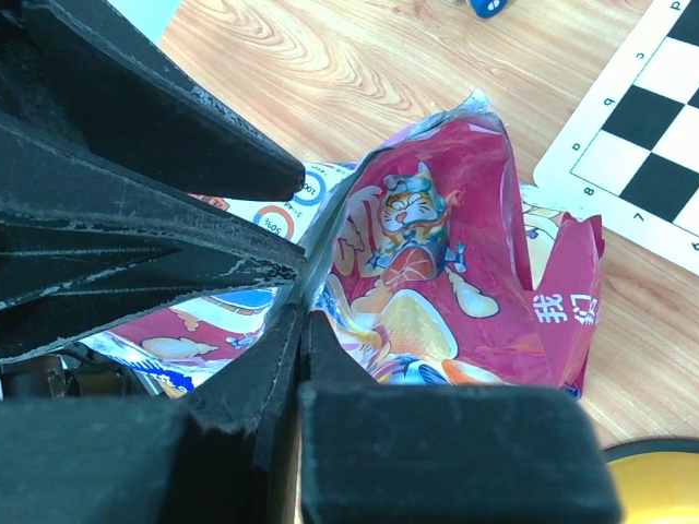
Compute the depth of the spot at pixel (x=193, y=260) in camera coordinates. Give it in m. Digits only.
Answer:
0.105
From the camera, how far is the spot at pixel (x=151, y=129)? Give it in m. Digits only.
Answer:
0.108
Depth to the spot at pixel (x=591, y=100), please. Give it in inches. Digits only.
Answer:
13.9
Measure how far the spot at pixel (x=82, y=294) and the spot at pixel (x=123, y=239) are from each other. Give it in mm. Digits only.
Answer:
31
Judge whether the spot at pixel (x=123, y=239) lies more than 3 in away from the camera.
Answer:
yes
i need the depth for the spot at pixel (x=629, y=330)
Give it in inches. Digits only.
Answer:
13.0
